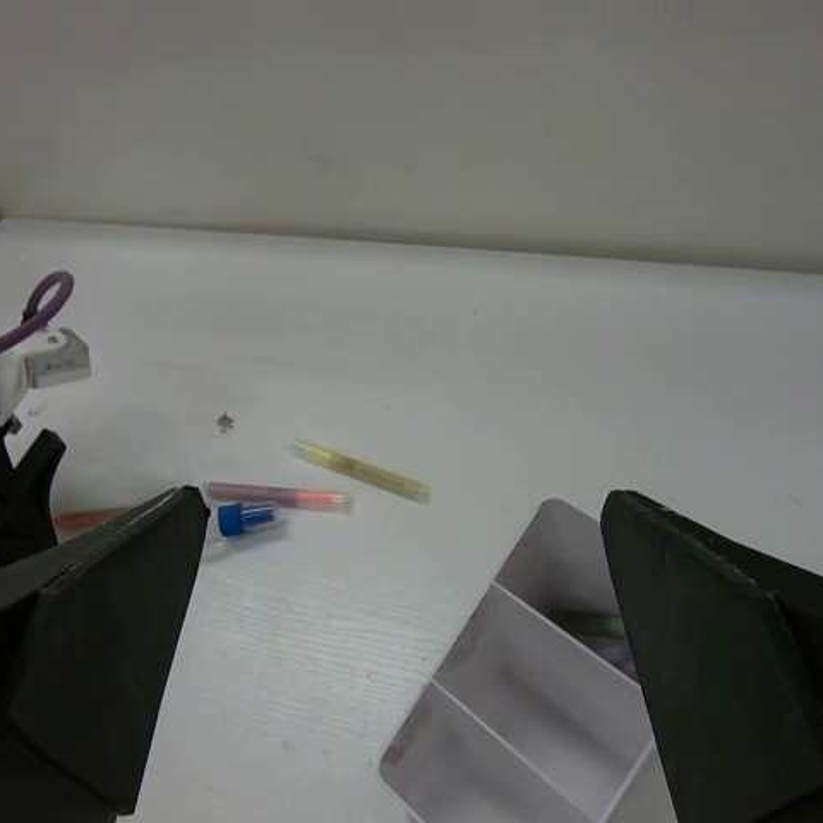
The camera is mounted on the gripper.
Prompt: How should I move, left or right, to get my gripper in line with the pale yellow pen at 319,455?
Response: Left, no doubt.

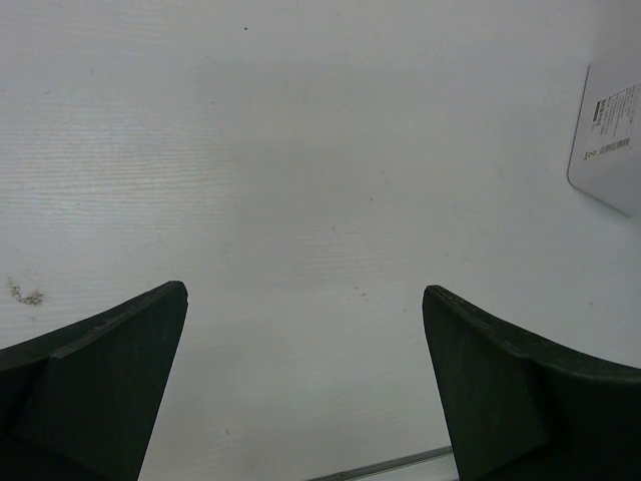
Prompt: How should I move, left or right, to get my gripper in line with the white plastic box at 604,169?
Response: Right, no doubt.

